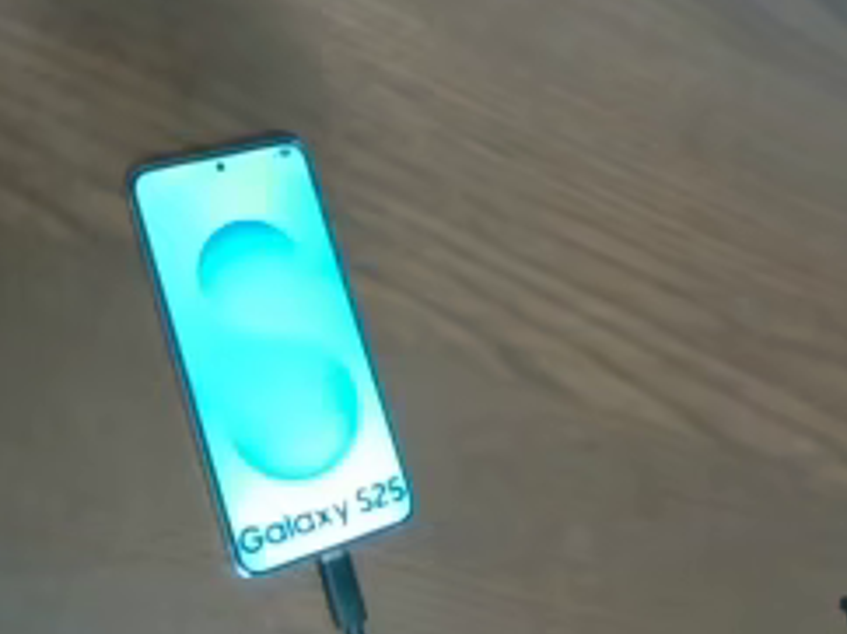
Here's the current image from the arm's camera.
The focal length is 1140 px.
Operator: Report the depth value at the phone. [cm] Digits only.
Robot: 40.6
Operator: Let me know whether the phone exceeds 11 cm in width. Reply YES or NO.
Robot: NO
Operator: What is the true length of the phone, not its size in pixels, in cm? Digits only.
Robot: 14.5
